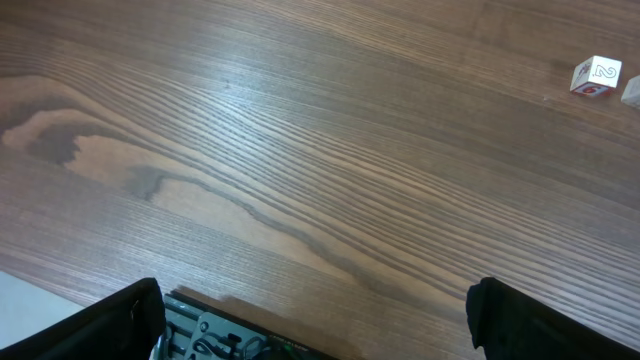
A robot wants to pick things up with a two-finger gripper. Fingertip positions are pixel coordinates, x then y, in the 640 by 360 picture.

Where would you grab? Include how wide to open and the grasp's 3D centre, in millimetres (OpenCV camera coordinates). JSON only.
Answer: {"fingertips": [[553, 70], [622, 89]], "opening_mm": 77, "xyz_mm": [305, -115, 368]}

